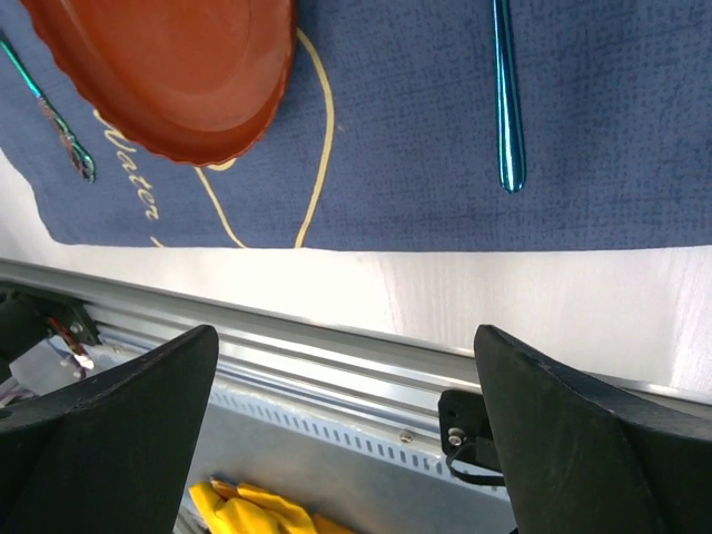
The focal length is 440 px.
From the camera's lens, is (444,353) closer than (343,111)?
No

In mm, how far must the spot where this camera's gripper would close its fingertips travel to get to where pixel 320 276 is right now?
144

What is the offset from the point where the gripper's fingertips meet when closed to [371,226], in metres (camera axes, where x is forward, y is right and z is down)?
(0.095, 0.012, -0.045)

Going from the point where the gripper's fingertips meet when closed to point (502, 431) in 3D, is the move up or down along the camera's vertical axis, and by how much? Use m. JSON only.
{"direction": "down", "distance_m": 0.025}

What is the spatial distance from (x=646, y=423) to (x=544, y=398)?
0.028 meters

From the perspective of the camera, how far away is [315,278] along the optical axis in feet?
0.966

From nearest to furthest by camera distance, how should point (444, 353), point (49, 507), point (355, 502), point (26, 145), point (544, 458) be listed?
1. point (49, 507)
2. point (544, 458)
3. point (444, 353)
4. point (26, 145)
5. point (355, 502)

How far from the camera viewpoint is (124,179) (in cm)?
31.8

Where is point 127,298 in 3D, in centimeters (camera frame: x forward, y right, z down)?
(42.9, -22.6, 2.8)

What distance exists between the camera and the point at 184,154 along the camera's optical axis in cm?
25.4

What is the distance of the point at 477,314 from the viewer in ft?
0.826

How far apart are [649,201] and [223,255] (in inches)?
10.34

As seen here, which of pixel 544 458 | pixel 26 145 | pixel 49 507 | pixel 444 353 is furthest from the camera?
pixel 26 145

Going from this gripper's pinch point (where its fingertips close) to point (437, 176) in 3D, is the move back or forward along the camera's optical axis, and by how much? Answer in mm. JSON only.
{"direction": "forward", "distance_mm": 62}

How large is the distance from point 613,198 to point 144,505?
0.197 m

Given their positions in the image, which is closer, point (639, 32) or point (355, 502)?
point (639, 32)

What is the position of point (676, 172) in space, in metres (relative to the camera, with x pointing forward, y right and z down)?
(0.167, 0.125, -0.038)

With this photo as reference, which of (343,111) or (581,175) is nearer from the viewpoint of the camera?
(581,175)

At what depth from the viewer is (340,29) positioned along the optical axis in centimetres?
18.8

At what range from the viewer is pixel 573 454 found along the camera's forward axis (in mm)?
84

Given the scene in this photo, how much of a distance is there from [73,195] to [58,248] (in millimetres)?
108

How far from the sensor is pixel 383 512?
453 mm

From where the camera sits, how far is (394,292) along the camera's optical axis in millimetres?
270

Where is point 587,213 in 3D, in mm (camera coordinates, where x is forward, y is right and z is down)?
(190, 102, -25)

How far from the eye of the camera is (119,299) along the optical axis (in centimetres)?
43.5

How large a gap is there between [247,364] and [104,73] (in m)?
0.257
